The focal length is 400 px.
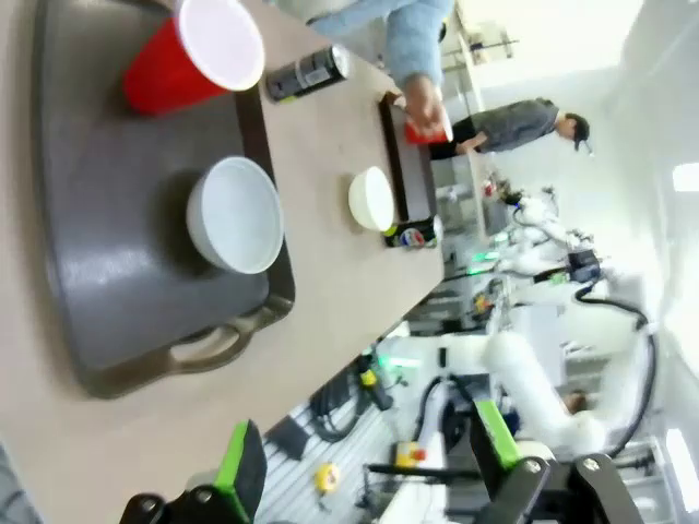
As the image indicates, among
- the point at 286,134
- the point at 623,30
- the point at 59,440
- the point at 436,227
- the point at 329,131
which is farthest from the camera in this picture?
the point at 623,30

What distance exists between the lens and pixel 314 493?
0.737 meters

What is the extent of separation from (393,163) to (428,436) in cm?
90.4

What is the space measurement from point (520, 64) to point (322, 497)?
444.5cm

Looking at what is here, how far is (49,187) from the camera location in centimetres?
23.4

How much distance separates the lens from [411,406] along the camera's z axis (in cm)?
124.4

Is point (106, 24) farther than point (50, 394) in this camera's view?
Yes

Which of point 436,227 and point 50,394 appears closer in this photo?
point 50,394

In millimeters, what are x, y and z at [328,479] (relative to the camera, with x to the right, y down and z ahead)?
(-45, 453, 765)

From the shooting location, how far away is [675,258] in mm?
2644

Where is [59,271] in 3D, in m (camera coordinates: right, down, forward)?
(-0.215, 0.002, 0.239)

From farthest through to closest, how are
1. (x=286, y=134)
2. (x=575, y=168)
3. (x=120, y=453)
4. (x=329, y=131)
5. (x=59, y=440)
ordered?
(x=575, y=168)
(x=329, y=131)
(x=286, y=134)
(x=120, y=453)
(x=59, y=440)

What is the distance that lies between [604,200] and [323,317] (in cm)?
516.6

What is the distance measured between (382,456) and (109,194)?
1.017m

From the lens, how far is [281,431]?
25.52 inches

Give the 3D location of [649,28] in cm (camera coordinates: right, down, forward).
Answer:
(245.8, -196.0, 211.4)

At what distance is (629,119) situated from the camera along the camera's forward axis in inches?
126.46

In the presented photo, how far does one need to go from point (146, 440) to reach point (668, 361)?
13.795ft

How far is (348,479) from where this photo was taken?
864mm

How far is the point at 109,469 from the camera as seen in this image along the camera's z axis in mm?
250

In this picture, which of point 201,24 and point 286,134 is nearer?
point 201,24

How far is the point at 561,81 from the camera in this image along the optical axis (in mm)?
3597

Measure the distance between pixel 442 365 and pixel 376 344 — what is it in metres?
0.202
